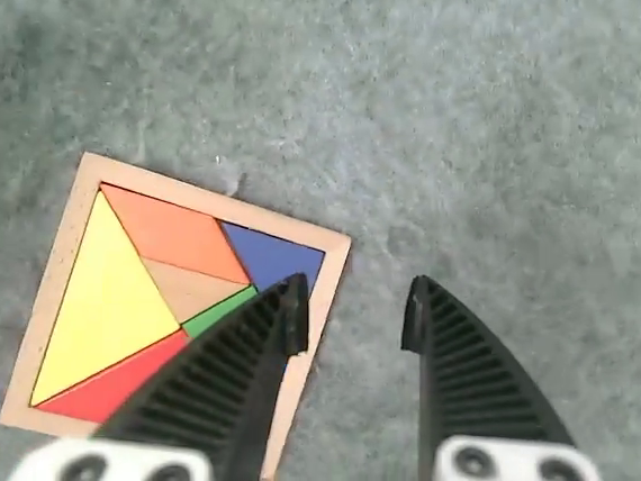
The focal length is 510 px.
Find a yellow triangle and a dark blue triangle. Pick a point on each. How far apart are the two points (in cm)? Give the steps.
Yellow triangle: pixel (115, 312), depth: about 23.2 cm
Dark blue triangle: pixel (269, 259), depth: about 24.4 cm
Difference in the image plane: about 7.2 cm
Depth difference = 24.4 - 23.2 = 1.2 cm
Total distance = sqrt(difference in the image plane^2 + depth difference^2) = sqrt(7.2^2 + 1.2^2) = 7.3 cm
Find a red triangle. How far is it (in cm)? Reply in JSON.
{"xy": [92, 399], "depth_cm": 23.3}
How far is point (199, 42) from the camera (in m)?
0.24
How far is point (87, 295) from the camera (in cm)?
23.1
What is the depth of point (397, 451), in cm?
26.9
